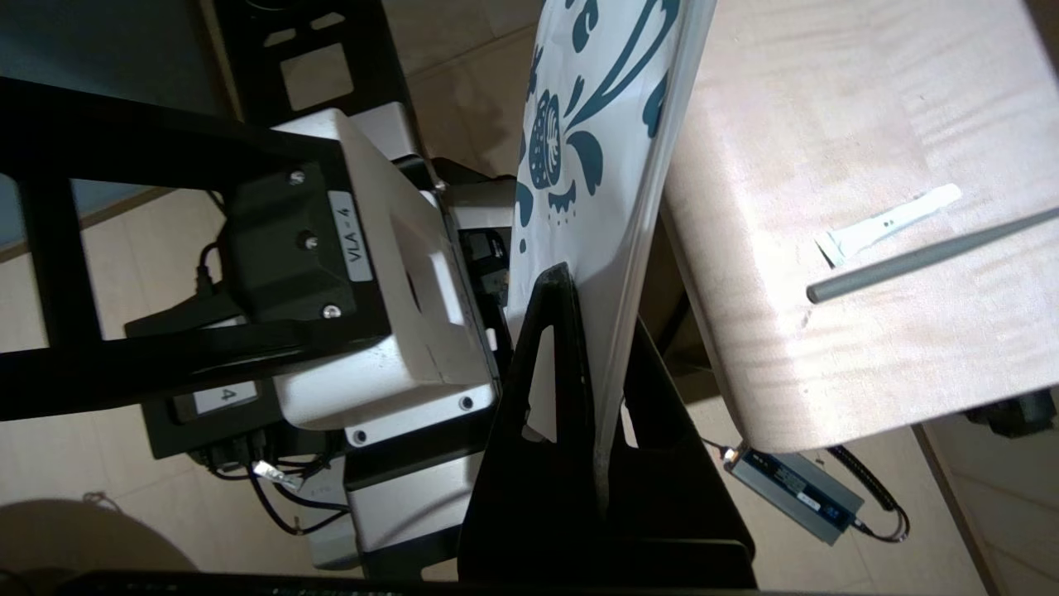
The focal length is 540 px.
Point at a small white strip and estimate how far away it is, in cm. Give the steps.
Location: (889, 222)
Endpoints: (822, 254), (957, 187)
Apparent size = sqrt((957 - 822)^2 + (254 - 187)^2) = 151 px
Actual size ≈ 7.6 cm
Distance from the camera = focal length * actual size / apparent size = 540 * 7.6 / 151 = 27.2 cm
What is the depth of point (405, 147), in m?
0.471
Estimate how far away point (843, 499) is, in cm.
93.4
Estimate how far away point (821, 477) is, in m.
0.941
